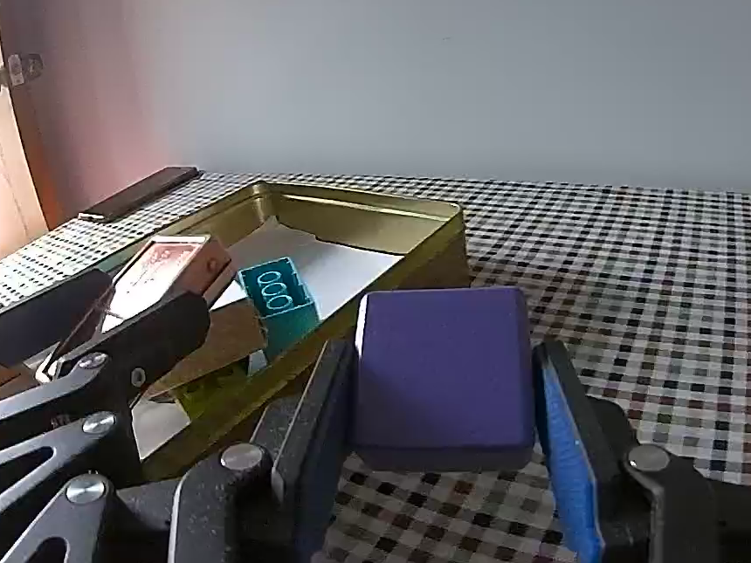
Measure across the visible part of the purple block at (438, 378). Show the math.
Real size ~ 3.5 cm
Endpoints: (356, 378), (531, 378)
Size in the image = 531 - 356 = 175 px
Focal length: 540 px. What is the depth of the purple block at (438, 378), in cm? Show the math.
Depth = focal length * real size / size in the image = 540 * 3.5 / 175 = 10.8 cm
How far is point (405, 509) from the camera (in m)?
0.182
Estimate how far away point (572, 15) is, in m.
0.428
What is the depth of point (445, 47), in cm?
48.8
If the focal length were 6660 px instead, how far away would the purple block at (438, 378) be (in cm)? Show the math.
Depth = focal length * real size / size in the image = 6660 * 3.5 / 175 = 133.2 cm
